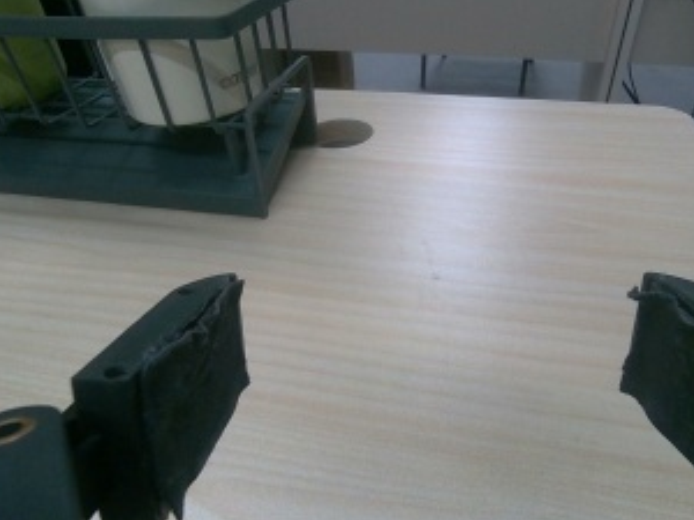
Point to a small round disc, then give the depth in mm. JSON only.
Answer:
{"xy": [345, 132], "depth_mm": 366}

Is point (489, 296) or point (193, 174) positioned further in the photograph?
point (193, 174)

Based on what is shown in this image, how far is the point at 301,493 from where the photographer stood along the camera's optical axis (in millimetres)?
160

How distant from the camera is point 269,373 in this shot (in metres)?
0.199

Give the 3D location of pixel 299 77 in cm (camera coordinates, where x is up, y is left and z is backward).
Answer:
(11.5, 2.9, -32.2)

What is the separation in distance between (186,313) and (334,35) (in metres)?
1.657

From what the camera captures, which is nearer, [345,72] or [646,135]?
[646,135]

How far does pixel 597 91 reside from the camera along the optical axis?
4.634 ft

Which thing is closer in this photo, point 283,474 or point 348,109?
point 283,474

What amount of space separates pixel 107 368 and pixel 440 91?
222.6 cm

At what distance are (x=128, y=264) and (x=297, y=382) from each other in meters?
0.122

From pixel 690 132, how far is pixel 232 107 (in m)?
0.301

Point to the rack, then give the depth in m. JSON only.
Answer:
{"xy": [109, 162], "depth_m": 0.312}

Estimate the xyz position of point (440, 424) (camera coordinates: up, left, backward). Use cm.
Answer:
(-5.8, -3.3, -17.4)

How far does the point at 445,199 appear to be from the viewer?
28.6cm

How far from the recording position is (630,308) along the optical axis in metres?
0.207

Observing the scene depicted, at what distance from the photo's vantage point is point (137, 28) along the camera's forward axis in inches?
9.34

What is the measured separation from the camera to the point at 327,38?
1590mm

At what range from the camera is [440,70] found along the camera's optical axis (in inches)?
90.91
